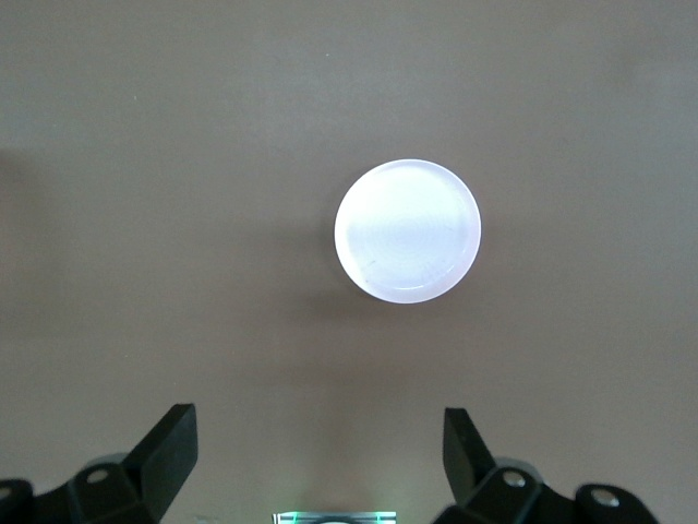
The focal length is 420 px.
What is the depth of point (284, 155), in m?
0.53
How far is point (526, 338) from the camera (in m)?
0.58
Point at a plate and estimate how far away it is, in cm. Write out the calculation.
Position in the image: (408, 217)
Opposite edges: (335, 231), (480, 231)
Apparent size = 480 - 335 = 145 px
Physical size ≈ 18.4 cm
Depth = focal length * physical size / apparent size = 420 * 18.4 / 145 = 53.3 cm
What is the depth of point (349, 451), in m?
0.63
